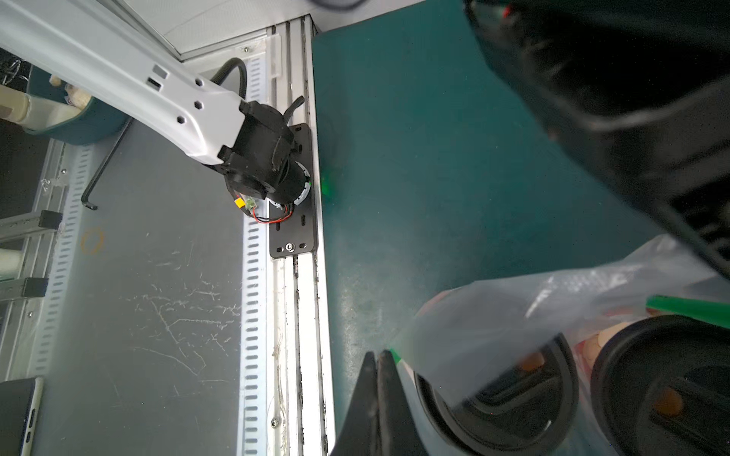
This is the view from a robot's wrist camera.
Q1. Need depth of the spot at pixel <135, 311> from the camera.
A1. approximately 41.3 centimetres

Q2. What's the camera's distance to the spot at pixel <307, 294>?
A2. approximately 36.0 centimetres

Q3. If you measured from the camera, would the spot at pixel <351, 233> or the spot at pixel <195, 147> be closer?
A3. the spot at pixel <195, 147>

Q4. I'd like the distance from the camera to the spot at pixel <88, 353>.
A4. approximately 40.9 centimetres

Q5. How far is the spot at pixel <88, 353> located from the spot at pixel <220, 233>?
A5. approximately 27.3 centimetres

